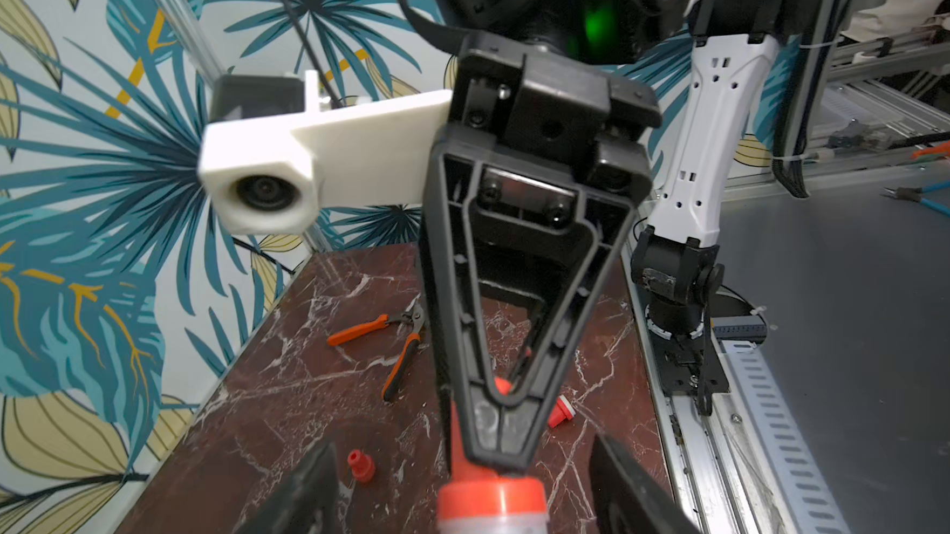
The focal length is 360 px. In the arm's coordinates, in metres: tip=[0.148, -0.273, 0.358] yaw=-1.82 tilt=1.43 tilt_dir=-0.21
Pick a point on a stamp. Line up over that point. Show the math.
Stamp: pixel (490, 505)
Going straight down, the gripper lands at: (464, 449)
Error right in the image ~ 0.007 m
Error up in the image ~ -0.016 m
Image right, in the arm's axes = (cos(yaw), sin(yaw)) = (cos(-1.82), sin(-1.82)) = (-0.247, -0.969)
Image up, in the arm's axes = (-sin(yaw), cos(yaw)) = (0.969, -0.247)
Move = error right * image right + error up * image up = 0.007 * (-0.247, -0.969) + (-0.016) * (0.969, -0.247) = (-0.017, -0.003) m
Target = tip + move = (0.148, -0.273) + (-0.017, -0.003) = (0.131, -0.276) m
Distance to move = sqrt((-0.017)**2 + (-0.003)**2) = 0.017 m
Lined up before the move (within 0.02 m)? 0.017 < 0.02, so yes
